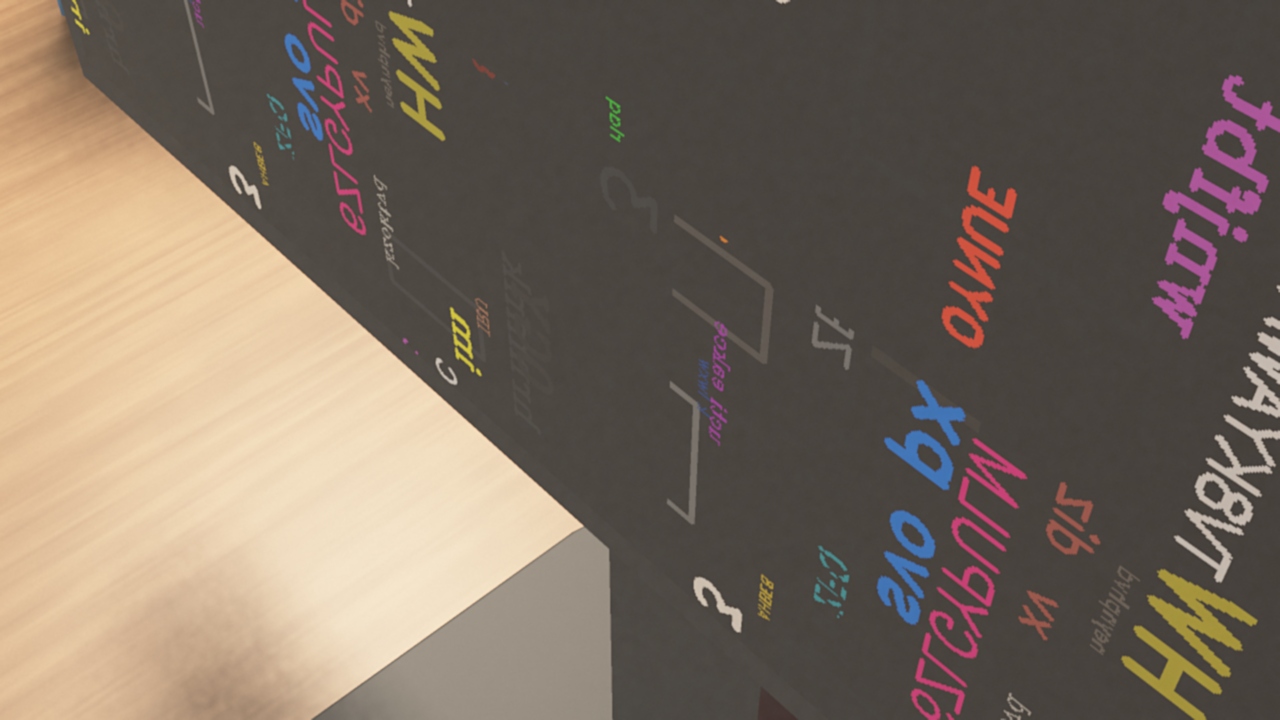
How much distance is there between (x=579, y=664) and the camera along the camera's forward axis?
530mm

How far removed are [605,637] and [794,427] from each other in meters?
0.259

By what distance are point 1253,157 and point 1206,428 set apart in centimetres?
4.3

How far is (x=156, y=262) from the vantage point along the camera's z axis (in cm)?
67.5

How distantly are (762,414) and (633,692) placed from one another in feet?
0.571

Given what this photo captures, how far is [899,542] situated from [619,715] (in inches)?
7.97

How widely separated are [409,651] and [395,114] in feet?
0.771

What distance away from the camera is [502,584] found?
21.72 inches

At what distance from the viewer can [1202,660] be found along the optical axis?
9.46 inches

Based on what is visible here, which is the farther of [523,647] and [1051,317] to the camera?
[523,647]

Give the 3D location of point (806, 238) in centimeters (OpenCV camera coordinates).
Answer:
(2.7, -2.0, 26.2)

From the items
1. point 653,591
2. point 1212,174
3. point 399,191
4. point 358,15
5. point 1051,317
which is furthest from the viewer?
point 653,591

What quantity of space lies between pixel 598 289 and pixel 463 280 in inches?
2.28

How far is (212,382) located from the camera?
0.629m

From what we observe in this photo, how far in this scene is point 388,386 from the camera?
2.059 ft

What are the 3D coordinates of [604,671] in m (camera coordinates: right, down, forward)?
(-0.012, 0.103, 0.528)

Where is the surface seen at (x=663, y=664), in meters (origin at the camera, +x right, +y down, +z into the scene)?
(0.006, 0.081, 0.425)

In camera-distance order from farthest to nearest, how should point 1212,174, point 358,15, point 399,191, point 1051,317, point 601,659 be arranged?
point 601,659 > point 399,191 > point 358,15 > point 1051,317 > point 1212,174

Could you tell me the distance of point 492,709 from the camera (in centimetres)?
51.8

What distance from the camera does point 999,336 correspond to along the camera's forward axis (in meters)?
0.238

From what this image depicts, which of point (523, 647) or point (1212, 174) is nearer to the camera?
point (1212, 174)

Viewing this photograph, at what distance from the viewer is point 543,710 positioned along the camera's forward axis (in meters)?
0.518
